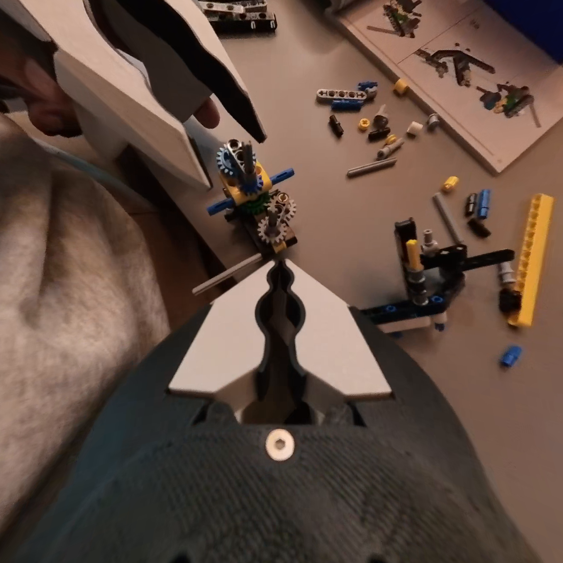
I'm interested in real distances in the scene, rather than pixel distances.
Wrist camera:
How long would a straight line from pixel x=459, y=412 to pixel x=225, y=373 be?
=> 15.5 centimetres
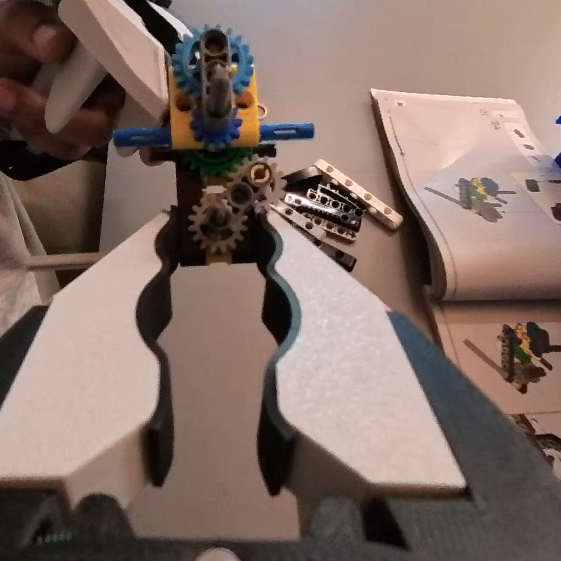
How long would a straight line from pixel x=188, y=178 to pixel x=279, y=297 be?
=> 5.1 centimetres
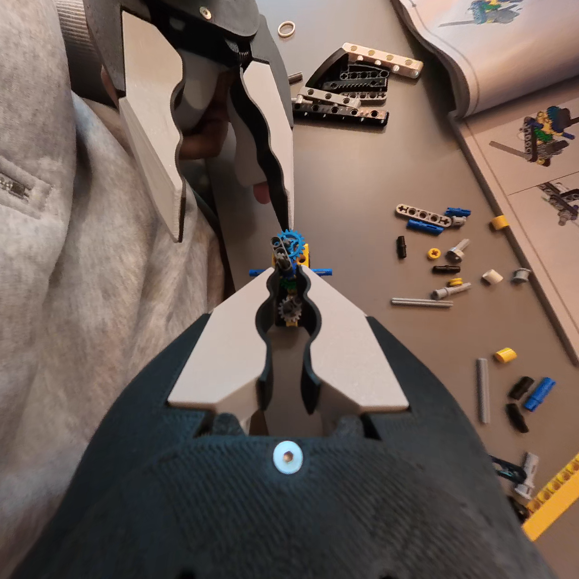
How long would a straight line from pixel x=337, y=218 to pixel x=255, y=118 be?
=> 8.8 centimetres
